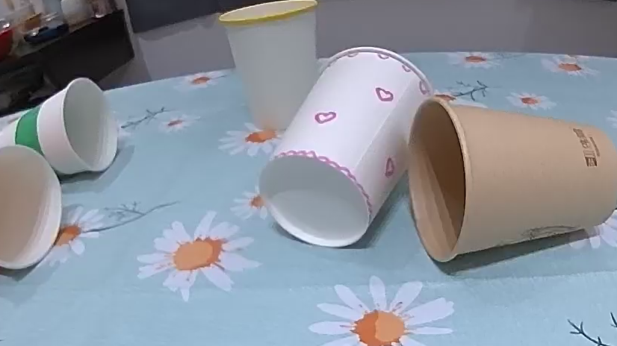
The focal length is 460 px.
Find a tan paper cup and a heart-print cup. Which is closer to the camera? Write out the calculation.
Tan paper cup: at (489, 177), depth ≈ 15.7 cm
Heart-print cup: at (335, 166), depth ≈ 18.4 cm
Compare the depths: 15.7 < 18.4
Answer: tan paper cup
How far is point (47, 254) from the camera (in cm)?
24.4
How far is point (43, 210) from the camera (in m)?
0.250
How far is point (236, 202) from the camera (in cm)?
26.1
